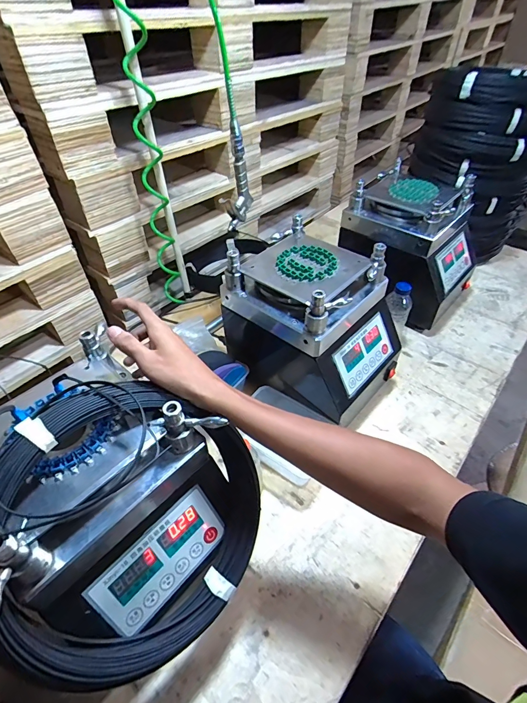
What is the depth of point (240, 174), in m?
0.65
